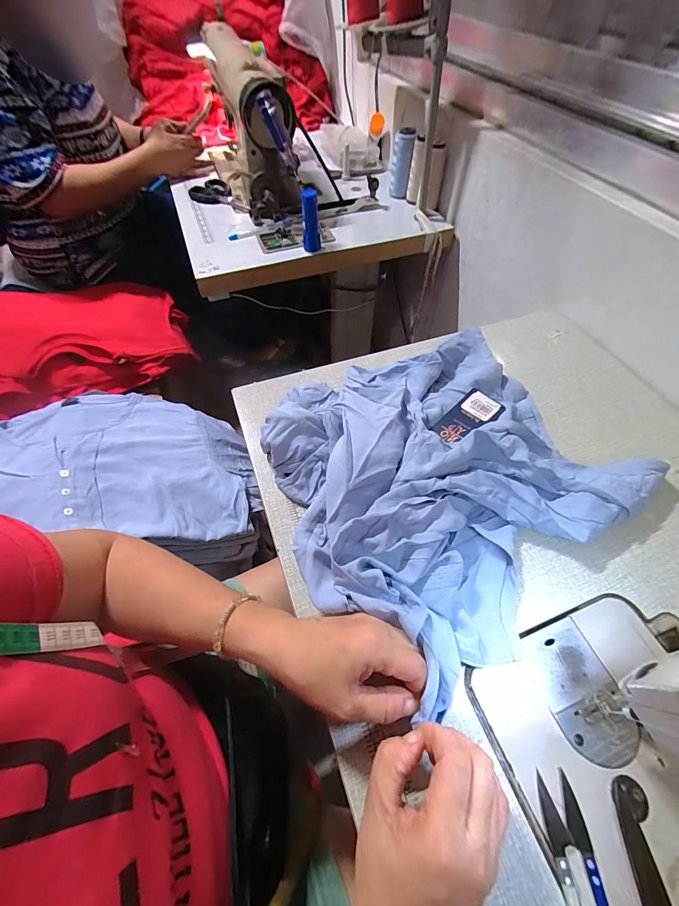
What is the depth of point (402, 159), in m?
0.75
